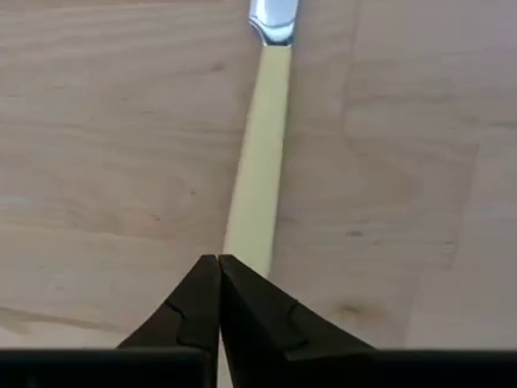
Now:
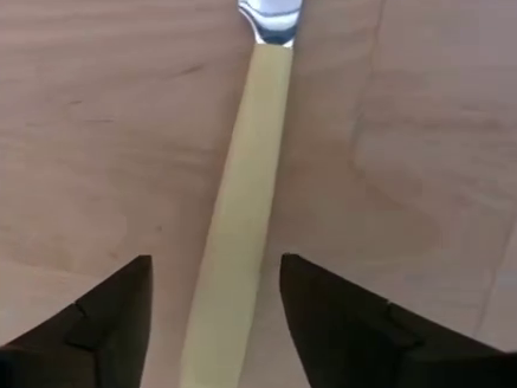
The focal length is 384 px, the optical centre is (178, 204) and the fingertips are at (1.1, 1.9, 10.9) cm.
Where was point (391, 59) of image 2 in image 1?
[367, 52]
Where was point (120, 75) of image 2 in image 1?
[158, 76]
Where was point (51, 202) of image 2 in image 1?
[106, 179]
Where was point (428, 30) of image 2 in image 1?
[393, 29]
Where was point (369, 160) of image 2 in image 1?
[355, 129]
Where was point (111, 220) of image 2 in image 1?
[155, 189]
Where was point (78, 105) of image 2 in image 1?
[127, 101]
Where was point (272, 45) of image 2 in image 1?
[276, 47]
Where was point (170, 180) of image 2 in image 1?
[199, 154]
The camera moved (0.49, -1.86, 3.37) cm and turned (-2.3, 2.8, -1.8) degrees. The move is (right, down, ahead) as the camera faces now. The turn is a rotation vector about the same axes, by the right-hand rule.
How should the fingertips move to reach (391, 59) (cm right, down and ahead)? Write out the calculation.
In image 1: (367, 52)
Lens distortion: small
With the camera's turn undone = (367, 52) rotated by (2.3, -2.8, 1.8) degrees = (352, 43)
Shift in x = 352 - 391 = -39 px
Pixels from centre = 352 - 178 = 174 px
Depth = (focal length * move right - pixels from centre * move ahead) / shift = (384 * 0.49 - 174 * 3.37) / (-39) = (188.16 - 586.38) / (-39) = -398.22 / (-39) = 10.2 cm
Right of the camera = (x - centre x) * depth / focal length = (391 - 178) * 10.2 / 384 = 5.7 cm
Down from the camera = (y - centre y) * depth / focal length = (59 - 204) * 10.2 / 384 = -3.9 cm
Offset = (right, down, depth) - fingertips = (5.7, -3.9, 10.2) - (1.1, 1.9, 10.9) = (4.6, -5.8, -0.7) cm
Between the fingers? no
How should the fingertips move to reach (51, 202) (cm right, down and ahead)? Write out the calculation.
In image 1: (106, 179)
Lens distortion: small
With the camera's turn undone = (106, 179) rotated by (2.3, -2.8, 1.8) degrees = (87, 161)
Shift in y = 161 - 202 = -41 px
Pixels from centre = 161 - 204 = -43 px
Depth = (focal length * move down - pixels from centre * move ahead) / shift = (384 * (-1.86) - (-43) * 3.37) / (-41) = (-714.24 - (-144.91)) / (-41) = -569.33 / (-41) = 13.9 cm
Right of the camera = (x - centre x) * depth / focal length = (51 - 178) * 13.9 / 384 = -4.6 cm
Down from the camera = (y - centre y) * depth / focal length = (202 - 204) * 13.9 / 384 = -0.1 cm
Offset = (right, down, depth) - fingertips = (-4.6, -0.1, 13.9) - (1.1, 1.9, 10.9) = (-5.7, -2.0, 3.0) cm
Between the fingers? no
